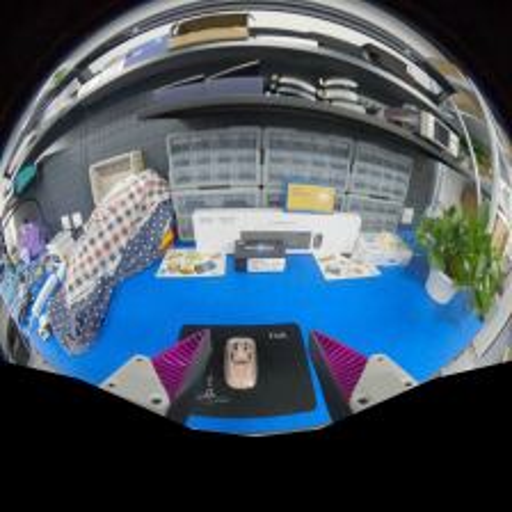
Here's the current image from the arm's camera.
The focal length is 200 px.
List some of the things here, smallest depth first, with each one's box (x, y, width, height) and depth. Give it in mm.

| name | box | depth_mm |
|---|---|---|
| black mouse pad | [181, 325, 134, 93] | 298 |
| pink computer mouse | [224, 338, 32, 51] | 341 |
| polka dot cloth | [66, 169, 103, 137] | 472 |
| yellow box | [283, 181, 53, 32] | 544 |
| small black box | [235, 240, 51, 32] | 556 |
| white tissue box | [352, 233, 59, 32] | 580 |
| white keyboard box | [192, 208, 169, 46] | 599 |
| sticker sheet | [313, 254, 69, 27] | 601 |
| sticker sheet | [155, 249, 71, 28] | 609 |

